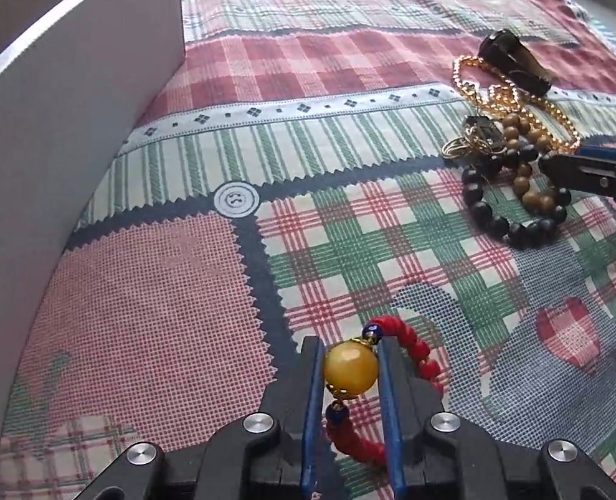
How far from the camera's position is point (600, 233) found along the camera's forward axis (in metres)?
0.20

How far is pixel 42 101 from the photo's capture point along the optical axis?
12.9cm

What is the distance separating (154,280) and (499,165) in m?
0.21

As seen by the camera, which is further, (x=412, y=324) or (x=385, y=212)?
(x=385, y=212)

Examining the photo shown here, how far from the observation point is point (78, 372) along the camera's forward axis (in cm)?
14.3

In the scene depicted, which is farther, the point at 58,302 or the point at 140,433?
the point at 58,302

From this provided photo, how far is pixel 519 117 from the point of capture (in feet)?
0.80

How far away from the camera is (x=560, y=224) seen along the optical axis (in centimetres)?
20.1

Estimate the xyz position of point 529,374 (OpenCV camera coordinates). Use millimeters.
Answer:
(107, 61, 158)

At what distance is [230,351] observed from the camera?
15.8 cm

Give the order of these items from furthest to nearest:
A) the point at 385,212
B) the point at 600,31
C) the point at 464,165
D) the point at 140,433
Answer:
the point at 600,31 > the point at 464,165 > the point at 385,212 > the point at 140,433

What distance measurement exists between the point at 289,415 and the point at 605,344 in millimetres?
193

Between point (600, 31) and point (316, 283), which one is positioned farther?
point (600, 31)

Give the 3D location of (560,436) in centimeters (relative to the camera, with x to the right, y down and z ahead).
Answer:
(11.8, 9.0, 13.8)

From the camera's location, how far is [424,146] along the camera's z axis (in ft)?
0.76

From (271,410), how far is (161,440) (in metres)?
0.08

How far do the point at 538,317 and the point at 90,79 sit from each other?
263 millimetres

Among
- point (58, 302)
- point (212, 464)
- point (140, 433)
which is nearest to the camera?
point (212, 464)

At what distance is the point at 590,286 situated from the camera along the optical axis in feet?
0.62

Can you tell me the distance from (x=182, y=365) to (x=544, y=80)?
0.34 metres

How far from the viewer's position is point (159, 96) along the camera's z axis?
234 mm

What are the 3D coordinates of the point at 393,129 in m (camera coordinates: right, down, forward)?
(0.054, -0.078, 0.235)

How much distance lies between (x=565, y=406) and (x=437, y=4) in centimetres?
40.4
